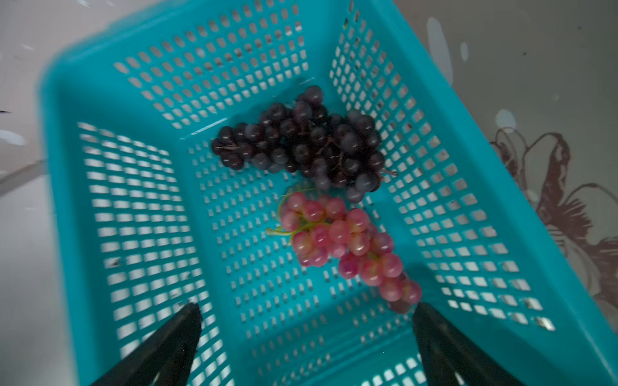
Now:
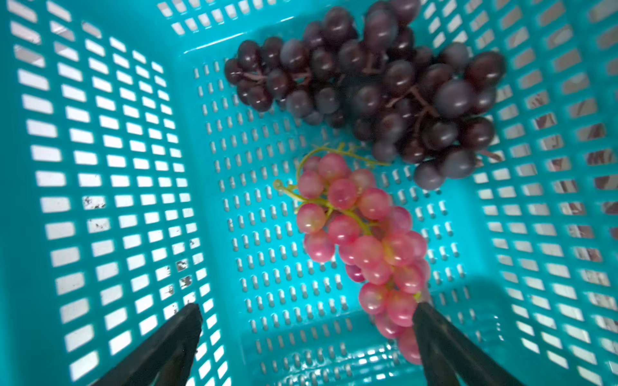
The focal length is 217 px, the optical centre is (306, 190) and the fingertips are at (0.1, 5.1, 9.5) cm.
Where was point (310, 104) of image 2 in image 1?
[268, 160]
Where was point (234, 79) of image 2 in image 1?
[217, 151]
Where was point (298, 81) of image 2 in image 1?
[259, 146]
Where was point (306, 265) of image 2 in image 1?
[284, 277]
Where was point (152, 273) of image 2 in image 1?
[152, 298]
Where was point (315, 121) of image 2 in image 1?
[276, 170]
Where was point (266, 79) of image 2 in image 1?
[238, 149]
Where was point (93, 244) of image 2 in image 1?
[108, 277]
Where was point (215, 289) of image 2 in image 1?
[215, 307]
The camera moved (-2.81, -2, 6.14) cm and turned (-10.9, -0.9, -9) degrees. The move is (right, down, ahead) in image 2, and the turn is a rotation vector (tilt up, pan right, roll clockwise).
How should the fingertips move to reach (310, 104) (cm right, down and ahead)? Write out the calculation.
Match in image 1: (268, 160)
Lens distortion: small
Corrected for the turn = (268, 160) rotated by (10.9, 0.9, 9) degrees = (278, 111)
Disparity in x = 278 − 310 = -32 px
Pixels from centre = 278 − 306 = -28 px
Depth = (focal length × move right − pixels from centre × move ahead) ÷ disparity = (217 × (-2.81) − (-28) × 6.14) ÷ (-32) = (-609.77 − (-171.92)) ÷ (-32) = -437.85 ÷ (-32) = 13.7 cm
Right of the camera ≈ 0.2 cm
Down from the camera ≈ -5.1 cm
From the fingertips = (right, down, depth) − fingertips = (0.2, -5.1, 13.7) − (0.1, 5.1, 9.5) = (0.1, -10.2, 4.2) cm
Between the fingers? no
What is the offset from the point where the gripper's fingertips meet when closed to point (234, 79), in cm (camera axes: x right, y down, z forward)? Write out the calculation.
Match in image 1: (217, 151)
Lens distortion: small, but non-square pixels can throw off triangulation
Depth ≈ 16.2 cm
Right of the camera ≈ -5.4 cm
Down from the camera ≈ -7.7 cm
From the fingertips = (right, down, depth) − fingertips = (-5.4, -7.7, 16.2) − (0.1, 5.1, 9.5) = (-5.5, -12.8, 6.7) cm
Between the fingers? no
